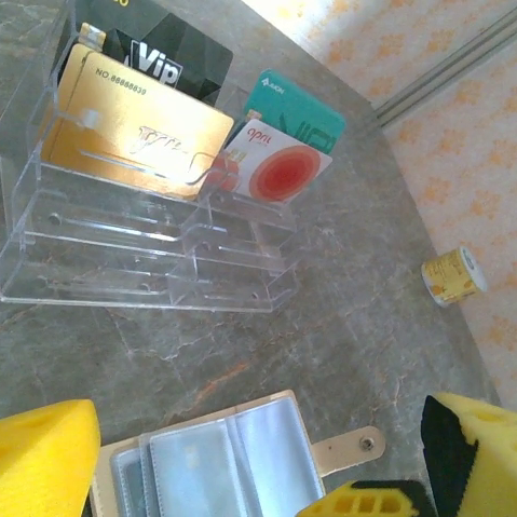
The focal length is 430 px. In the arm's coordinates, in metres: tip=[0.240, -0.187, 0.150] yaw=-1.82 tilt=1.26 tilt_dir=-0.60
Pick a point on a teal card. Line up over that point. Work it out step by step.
Teal card: pixel (294, 108)
Spot straight below the gripper: (17, 494)
Offset right in the picture ≈ 0.059 m
Offset up in the picture ≈ 0.215 m
Picture right, in the arm's axes = (cos(yaw), sin(yaw)) = (cos(-1.82), sin(-1.82)) = (-0.247, -0.969)
Picture up, in the arm's axes = (-sin(yaw), cos(yaw)) = (0.969, -0.247)
Move = offset right * picture right + offset up * picture up = 0.059 * (-0.247, -0.969) + 0.215 * (0.969, -0.247) = (0.194, -0.110) m
Target = tip + move = (0.240, -0.187) + (0.194, -0.110) = (0.434, -0.297) m
Distance to move = sqrt(0.194^2 + (-0.110)^2) = 0.223 m
Lined up before the move (within 0.02 m)? 0.223 >= 0.02, so no
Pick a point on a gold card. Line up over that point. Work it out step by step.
Gold card: pixel (134, 135)
Spot straight below the gripper: (17, 494)
Offset right in the picture ≈ -0.021 m, ignoring height (the point only appears right of the landing spot because of the viewpoint)
Offset up in the picture ≈ 0.148 m
Picture right, in the arm's axes = (cos(yaw), sin(yaw)) = (cos(-1.82), sin(-1.82)) = (-0.247, -0.969)
Picture up, in the arm's axes = (-sin(yaw), cos(yaw)) = (0.969, -0.247)
Move = offset right * picture right + offset up * picture up = -0.021 * (-0.247, -0.969) + 0.148 * (0.969, -0.247) = (0.149, -0.016) m
Target = tip + move = (0.240, -0.187) + (0.149, -0.016) = (0.389, -0.203) m
Distance to move = sqrt(0.149^2 + (-0.016)^2) = 0.150 m
Lined up before the move (within 0.02 m)? 0.150 >= 0.02, so no
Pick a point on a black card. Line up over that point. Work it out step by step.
Black card: pixel (169, 65)
Spot straight below the gripper: (17, 494)
Offset right in the picture ≈ -0.022 m, ignoring height (the point only appears right of the landing spot because of the viewpoint)
Offset up in the picture ≈ 0.181 m
Picture right, in the arm's axes = (cos(yaw), sin(yaw)) = (cos(-1.82), sin(-1.82)) = (-0.247, -0.969)
Picture up, in the arm's axes = (-sin(yaw), cos(yaw)) = (0.969, -0.247)
Move = offset right * picture right + offset up * picture up = -0.022 * (-0.247, -0.969) + 0.181 * (0.969, -0.247) = (0.181, -0.023) m
Target = tip + move = (0.240, -0.187) + (0.181, -0.023) = (0.421, -0.210) m
Distance to move = sqrt(0.181^2 + (-0.023)^2) = 0.182 m
Lined up before the move (within 0.02 m)? 0.182 >= 0.02, so no
